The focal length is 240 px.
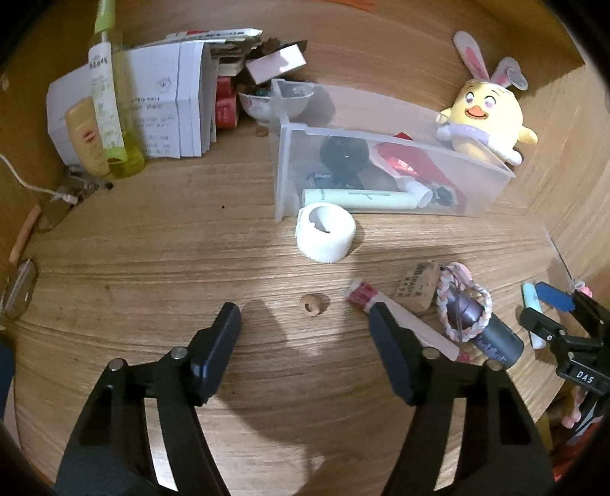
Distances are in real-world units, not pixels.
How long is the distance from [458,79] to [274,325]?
0.542 metres

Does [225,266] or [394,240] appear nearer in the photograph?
[225,266]

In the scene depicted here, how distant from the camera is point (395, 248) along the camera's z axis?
0.178 meters

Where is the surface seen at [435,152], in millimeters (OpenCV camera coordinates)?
(100, -71, 149)

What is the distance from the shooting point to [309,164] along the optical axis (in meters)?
0.147

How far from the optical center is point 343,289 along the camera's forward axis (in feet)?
0.491

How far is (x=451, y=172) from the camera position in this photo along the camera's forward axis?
0.167 m

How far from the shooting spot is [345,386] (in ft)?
0.355

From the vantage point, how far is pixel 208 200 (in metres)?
0.188

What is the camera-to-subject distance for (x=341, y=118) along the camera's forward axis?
0.888 ft

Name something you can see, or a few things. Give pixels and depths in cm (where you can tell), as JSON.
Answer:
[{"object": "braided pink cord", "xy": [481, 325]}, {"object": "yellow bunny-eared plush", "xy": [486, 115]}, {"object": "pink tube", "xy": [414, 324]}, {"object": "green spray bottle", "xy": [111, 115]}, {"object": "bowl", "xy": [273, 101]}, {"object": "cork", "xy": [418, 286], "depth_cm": 13.4}]

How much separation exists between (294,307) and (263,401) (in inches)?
2.31

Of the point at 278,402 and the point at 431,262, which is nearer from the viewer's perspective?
the point at 278,402

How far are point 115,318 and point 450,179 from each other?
0.930ft

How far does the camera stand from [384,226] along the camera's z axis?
0.635ft

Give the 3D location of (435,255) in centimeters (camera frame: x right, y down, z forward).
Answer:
(11.3, 0.8, 17.9)

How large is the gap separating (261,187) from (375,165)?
0.103 metres

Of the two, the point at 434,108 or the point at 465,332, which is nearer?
the point at 465,332
